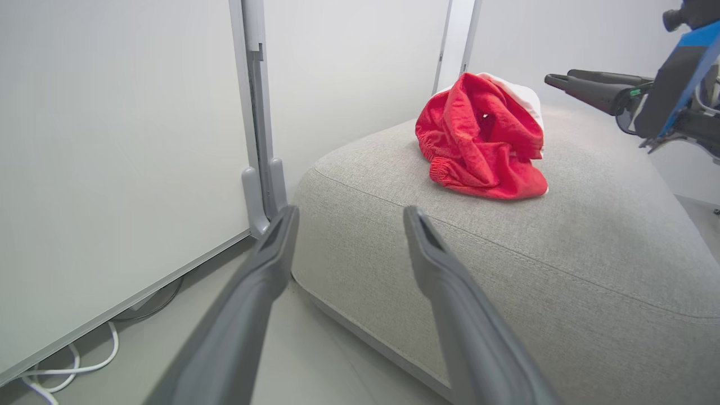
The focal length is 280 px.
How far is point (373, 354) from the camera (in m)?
0.518
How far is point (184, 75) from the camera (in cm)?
46.4
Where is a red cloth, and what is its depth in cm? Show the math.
Pixel: (478, 149)
Opposite edges: (473, 74), (485, 196)
Size in pixels = √((485 - 473)² + (196 - 74)²) = 123 px
Actual size ≈ 15.8 cm
Distance from the camera = focal length × actual size / size in pixels = 280 × 15.8 / 123 = 36.0 cm
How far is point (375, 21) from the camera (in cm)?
82.9
